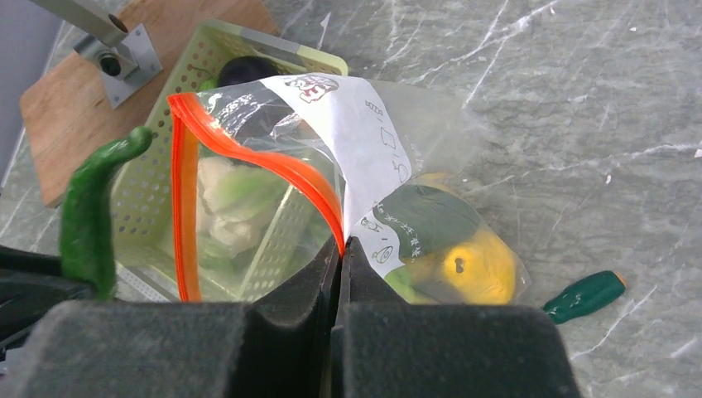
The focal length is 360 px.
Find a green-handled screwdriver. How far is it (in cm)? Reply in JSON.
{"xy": [584, 297], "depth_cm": 30.4}
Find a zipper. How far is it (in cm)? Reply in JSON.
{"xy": [184, 207], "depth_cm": 19.5}
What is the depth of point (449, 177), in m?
0.375
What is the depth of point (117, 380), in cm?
2.9
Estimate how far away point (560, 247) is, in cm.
33.5
